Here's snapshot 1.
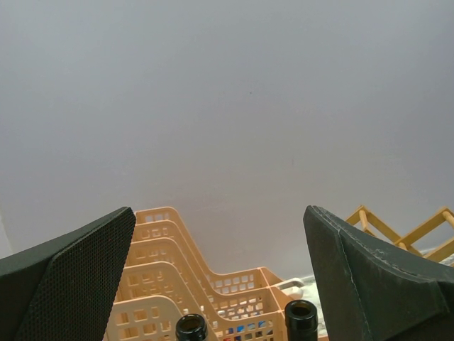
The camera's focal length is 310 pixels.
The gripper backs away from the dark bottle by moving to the left.
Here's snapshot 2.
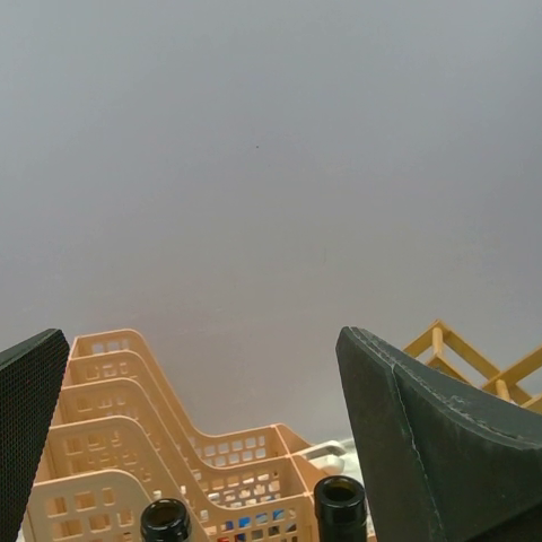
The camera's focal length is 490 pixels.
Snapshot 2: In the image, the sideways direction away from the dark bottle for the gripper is right.
